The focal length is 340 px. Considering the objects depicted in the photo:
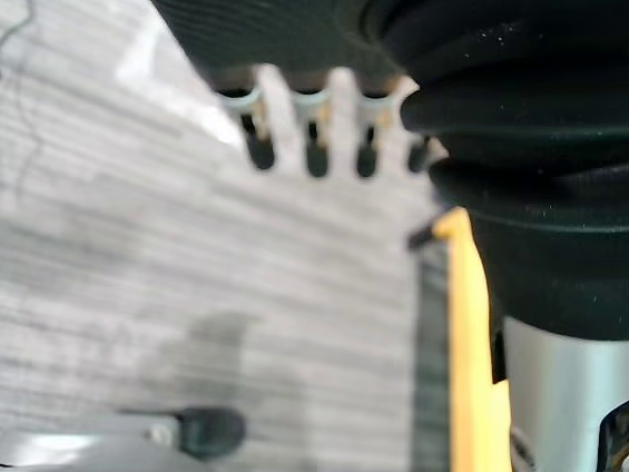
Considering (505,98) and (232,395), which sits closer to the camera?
(505,98)

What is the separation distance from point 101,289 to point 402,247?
1.979 ft

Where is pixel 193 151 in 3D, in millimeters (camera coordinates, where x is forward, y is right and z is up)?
(641, -228, 158)

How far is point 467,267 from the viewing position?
0.586m

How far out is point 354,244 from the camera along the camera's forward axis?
0.731m

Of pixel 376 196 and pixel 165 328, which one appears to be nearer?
pixel 165 328

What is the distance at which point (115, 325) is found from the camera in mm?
482

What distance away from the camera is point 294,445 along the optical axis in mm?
524

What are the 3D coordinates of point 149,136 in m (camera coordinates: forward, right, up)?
(0.614, -0.294, 0.178)

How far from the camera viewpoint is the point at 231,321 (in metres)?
0.555

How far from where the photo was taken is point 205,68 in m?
0.091

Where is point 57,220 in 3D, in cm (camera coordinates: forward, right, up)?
(49.9, -37.2, 2.1)

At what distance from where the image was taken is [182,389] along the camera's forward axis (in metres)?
0.488

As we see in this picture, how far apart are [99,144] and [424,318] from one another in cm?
71.2

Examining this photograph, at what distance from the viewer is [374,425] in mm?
592

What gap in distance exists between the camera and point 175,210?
0.582 meters

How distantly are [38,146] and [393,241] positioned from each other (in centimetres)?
68.1

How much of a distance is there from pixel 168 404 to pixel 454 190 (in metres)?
0.534

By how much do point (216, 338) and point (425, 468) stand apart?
0.454m

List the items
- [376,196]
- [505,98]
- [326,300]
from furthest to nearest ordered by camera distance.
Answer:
[376,196]
[326,300]
[505,98]

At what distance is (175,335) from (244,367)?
0.388ft

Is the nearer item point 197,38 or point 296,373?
point 197,38

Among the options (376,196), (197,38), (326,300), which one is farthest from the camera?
(376,196)
